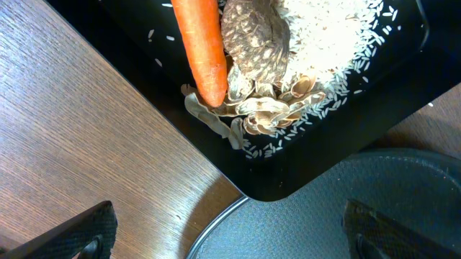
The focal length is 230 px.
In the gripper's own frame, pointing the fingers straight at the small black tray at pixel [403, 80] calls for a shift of 12 cm to the right and 3 cm up.
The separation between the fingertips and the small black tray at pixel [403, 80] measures 16 cm.
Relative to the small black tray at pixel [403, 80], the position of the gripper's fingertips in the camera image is lower.
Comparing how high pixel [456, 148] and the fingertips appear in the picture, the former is higher.
